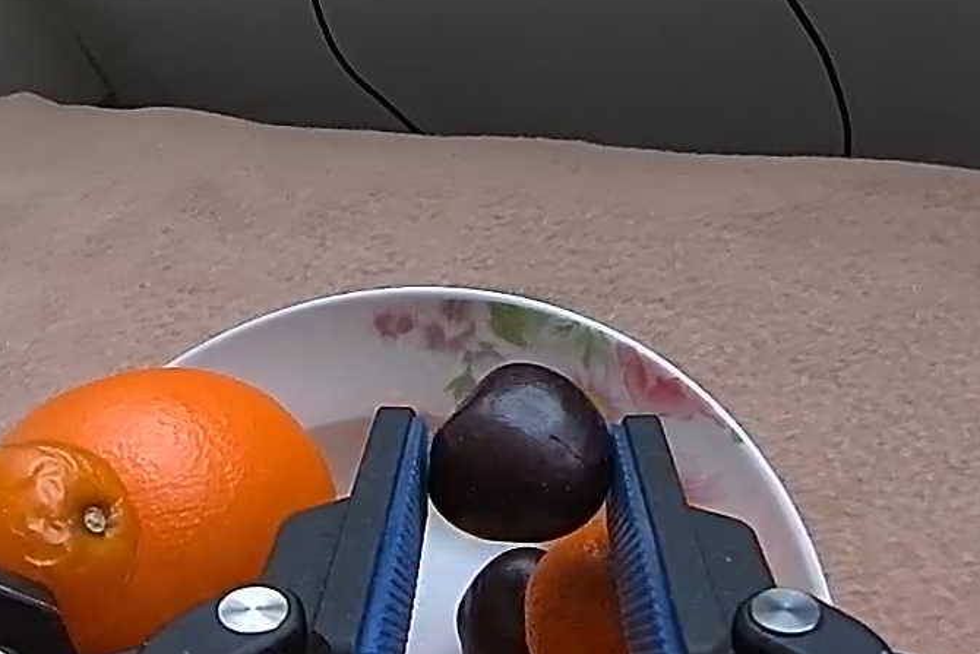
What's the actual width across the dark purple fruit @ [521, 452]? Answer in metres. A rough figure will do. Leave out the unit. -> 0.02
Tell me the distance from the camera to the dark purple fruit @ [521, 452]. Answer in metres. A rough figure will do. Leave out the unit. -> 0.11
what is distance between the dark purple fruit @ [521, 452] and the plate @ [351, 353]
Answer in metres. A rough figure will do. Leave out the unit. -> 0.09
